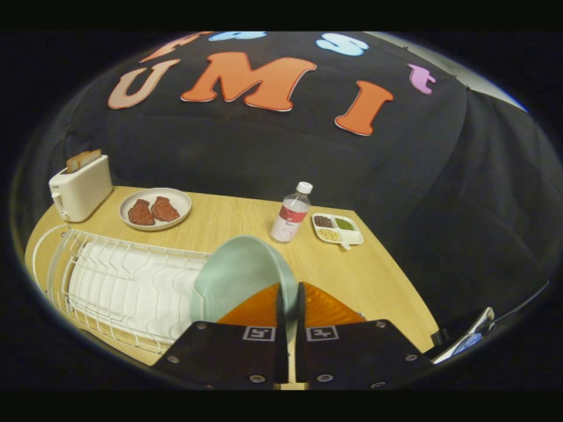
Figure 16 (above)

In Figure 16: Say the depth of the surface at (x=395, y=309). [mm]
348 mm
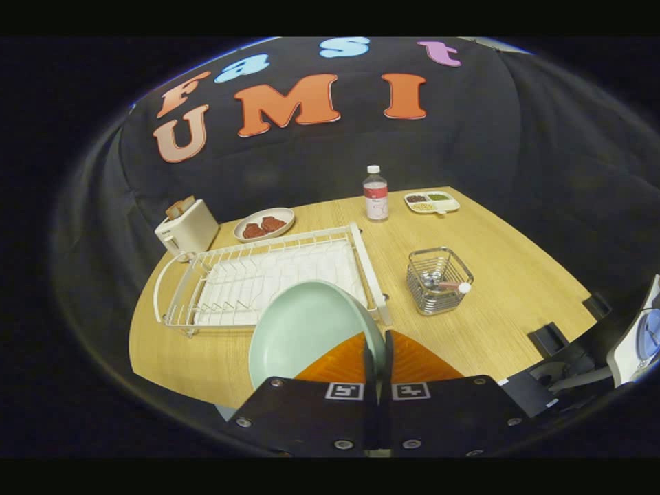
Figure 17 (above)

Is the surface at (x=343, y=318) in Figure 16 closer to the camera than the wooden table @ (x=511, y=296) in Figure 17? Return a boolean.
true
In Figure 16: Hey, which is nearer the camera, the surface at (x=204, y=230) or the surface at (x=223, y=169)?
the surface at (x=204, y=230)
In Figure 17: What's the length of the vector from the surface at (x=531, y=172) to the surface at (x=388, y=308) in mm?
930 mm
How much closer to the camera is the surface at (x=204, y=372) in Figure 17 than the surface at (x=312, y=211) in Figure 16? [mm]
407 mm
